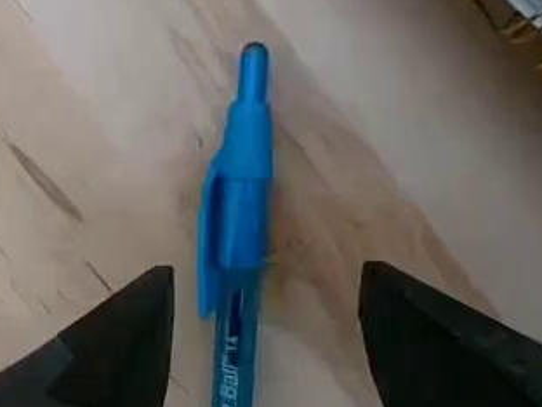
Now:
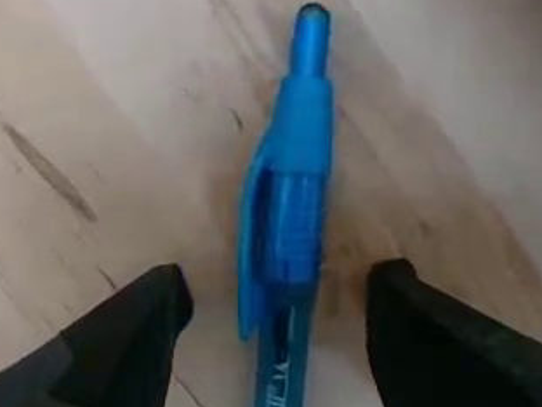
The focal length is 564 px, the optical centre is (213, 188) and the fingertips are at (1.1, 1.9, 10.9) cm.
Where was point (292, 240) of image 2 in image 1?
[241, 234]
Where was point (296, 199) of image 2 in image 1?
[243, 200]
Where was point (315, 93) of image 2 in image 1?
[257, 114]
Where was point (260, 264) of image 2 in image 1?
[215, 254]
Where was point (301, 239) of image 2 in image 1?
[248, 232]
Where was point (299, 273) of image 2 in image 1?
[247, 260]
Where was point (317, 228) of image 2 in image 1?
[260, 223]
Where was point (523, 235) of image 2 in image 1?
[440, 230]
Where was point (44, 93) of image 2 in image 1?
[42, 118]
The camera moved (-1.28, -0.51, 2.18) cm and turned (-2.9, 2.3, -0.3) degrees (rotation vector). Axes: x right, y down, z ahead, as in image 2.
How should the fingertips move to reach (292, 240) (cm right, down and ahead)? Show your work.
Same point in image 1: (241, 234)
Lens distortion: small
Without the rotation = (241, 234) rotated by (2.9, -2.3, 0.3) degrees = (218, 205)
Shift in x = 218 - 292 = -74 px
Pixels from centre = 218 - 213 = 5 px
Depth = (focal length · move right - pixels from centre · move ahead) / shift = (564 · (-1.28) - 5 · 2.18) / (-74) = (-721.92 - 10.9) / (-74) = -732.82 / (-74) = 9.9 cm
Right of the camera = (x - centre x) · depth / focal length = (292 - 213) · 9.9 / 564 = 1.4 cm
Down from the camera = (y - centre y) · depth / focal length = (240 - 188) · 9.9 / 564 = 0.9 cm
Offset = (right, down, depth) - fingertips = (1.4, 0.9, 9.9) - (1.1, 1.9, 10.9) = (0.3, -1.0, -1.0) cm
Between the fingers? maybe
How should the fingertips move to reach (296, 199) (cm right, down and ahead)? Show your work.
Same point in image 1: (243, 200)
Lens distortion: small
Without the rotation = (243, 200) rotated by (2.9, -2.3, 0.3) degrees = (220, 172)
Shift in x = 220 - 296 = -76 px
Pixels from centre = 220 - 213 = 7 px
Depth = (focal length · move right - pixels from centre · move ahead) / shift = (564 · (-1.28) - 7 · 2.18) / (-76) = (-721.92 - 15.26) / (-76) = -737.18 / (-76) = 9.7 cm
Right of the camera = (x - centre x) · depth / focal length = (296 - 213) · 9.7 / 564 = 1.4 cm
Down from the camera = (y - centre y) · depth / focal length = (199 - 188) · 9.7 / 564 = 0.2 cm
Offset = (right, down, depth) - fingertips = (1.4, 0.2, 9.7) - (1.1, 1.9, 10.9) = (0.3, -1.7, -1.2) cm
Between the fingers? no
